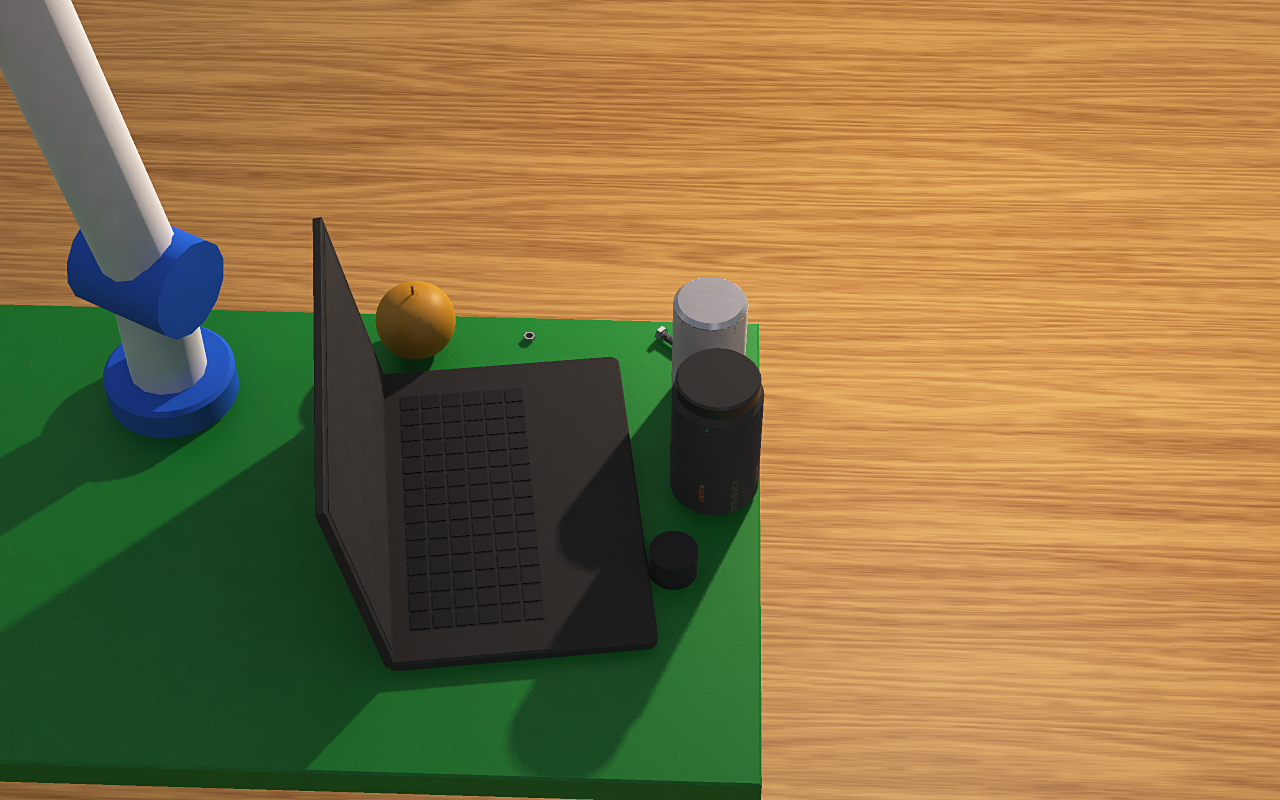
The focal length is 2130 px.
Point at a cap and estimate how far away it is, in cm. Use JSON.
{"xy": [673, 560], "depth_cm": 179.1}
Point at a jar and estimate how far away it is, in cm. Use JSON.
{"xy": [716, 431], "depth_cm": 177.3}
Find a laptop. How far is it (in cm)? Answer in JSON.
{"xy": [475, 499], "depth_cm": 185.6}
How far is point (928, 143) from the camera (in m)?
3.365
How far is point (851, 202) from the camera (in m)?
3.271
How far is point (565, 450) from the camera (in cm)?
189.6
